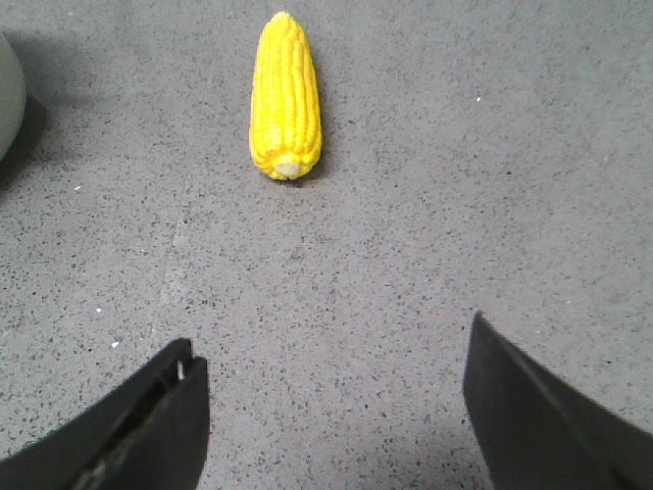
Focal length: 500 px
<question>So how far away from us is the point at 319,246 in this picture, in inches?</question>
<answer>13.3 in</answer>
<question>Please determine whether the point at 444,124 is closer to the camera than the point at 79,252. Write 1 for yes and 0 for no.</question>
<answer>0</answer>
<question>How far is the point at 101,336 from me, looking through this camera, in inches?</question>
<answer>12.0 in</answer>
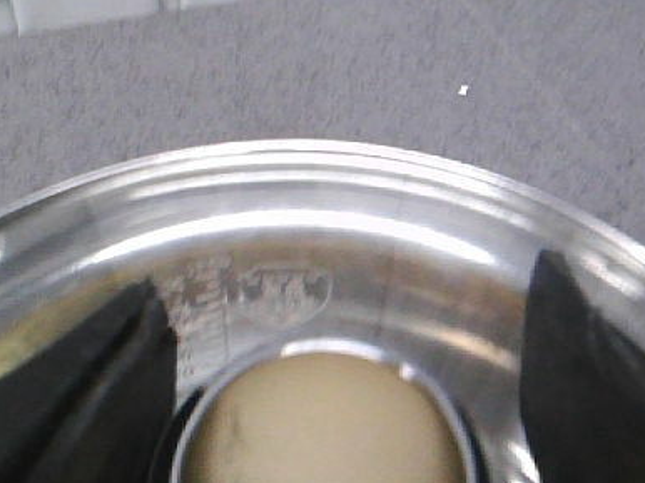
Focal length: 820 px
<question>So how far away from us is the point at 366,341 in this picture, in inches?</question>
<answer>9.3 in</answer>
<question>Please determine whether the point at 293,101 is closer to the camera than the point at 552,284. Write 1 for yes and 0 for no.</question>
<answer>0</answer>
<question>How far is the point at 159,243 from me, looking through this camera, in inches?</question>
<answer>8.7 in</answer>
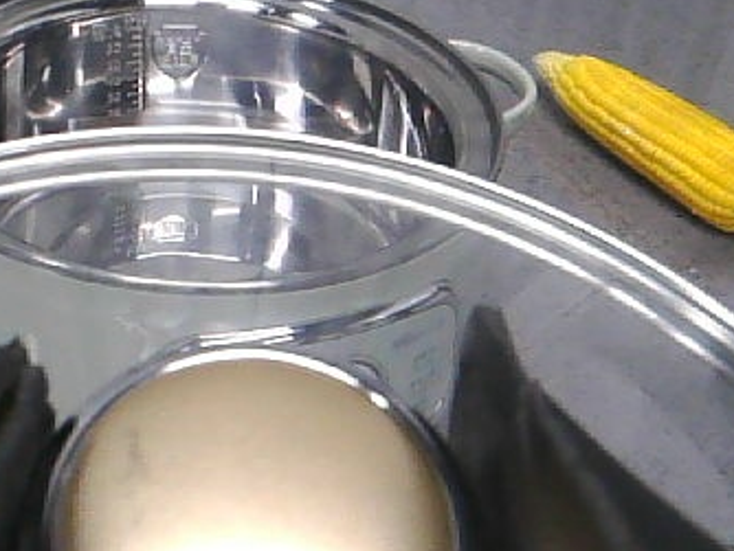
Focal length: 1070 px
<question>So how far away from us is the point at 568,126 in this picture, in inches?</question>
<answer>27.4 in</answer>
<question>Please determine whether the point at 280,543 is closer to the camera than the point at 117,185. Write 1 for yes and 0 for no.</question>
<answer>1</answer>
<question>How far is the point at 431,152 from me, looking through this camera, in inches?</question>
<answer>16.9 in</answer>
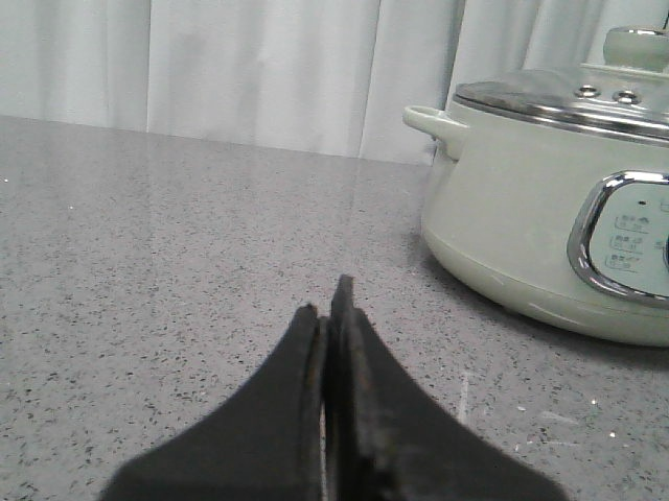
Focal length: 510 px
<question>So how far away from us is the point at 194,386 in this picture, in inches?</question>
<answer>9.7 in</answer>
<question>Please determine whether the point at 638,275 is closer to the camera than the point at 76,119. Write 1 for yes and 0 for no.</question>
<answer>1</answer>
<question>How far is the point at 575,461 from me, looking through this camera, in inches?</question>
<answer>9.1 in</answer>
